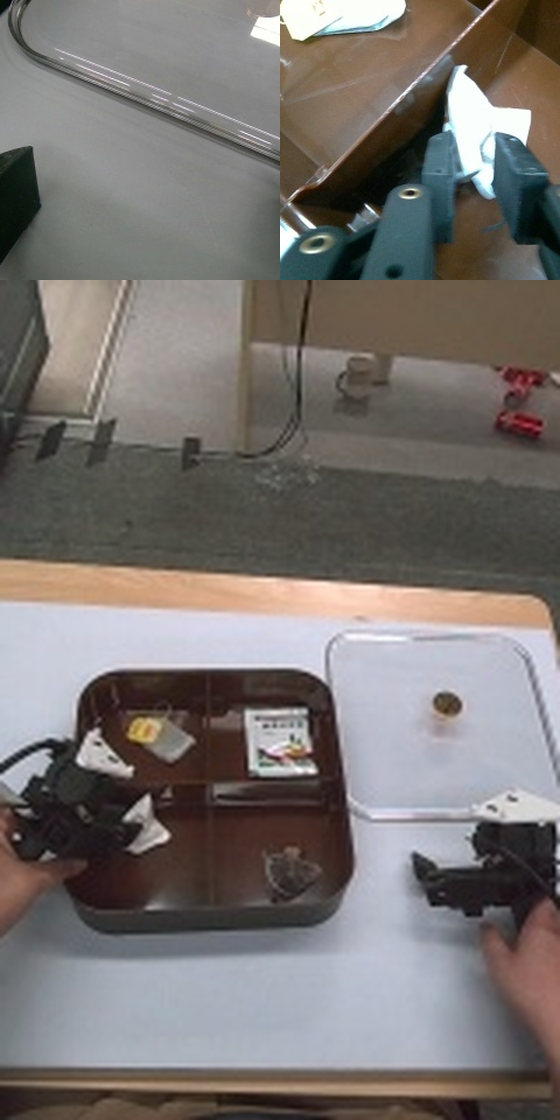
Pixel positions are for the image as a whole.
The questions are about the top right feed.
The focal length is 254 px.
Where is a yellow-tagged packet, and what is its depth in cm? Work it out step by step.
Location: (341, 14)
Opposite edges: (282, 20), (394, 20)
Apparent size = 394 - 282 = 112 px
True size ~ 5.8 cm
Distance = focal length * true size / apparent size = 254 * 5.8 / 112 = 13.2 cm
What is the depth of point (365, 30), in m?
0.135
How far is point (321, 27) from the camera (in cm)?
12.9
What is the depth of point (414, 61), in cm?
13.3
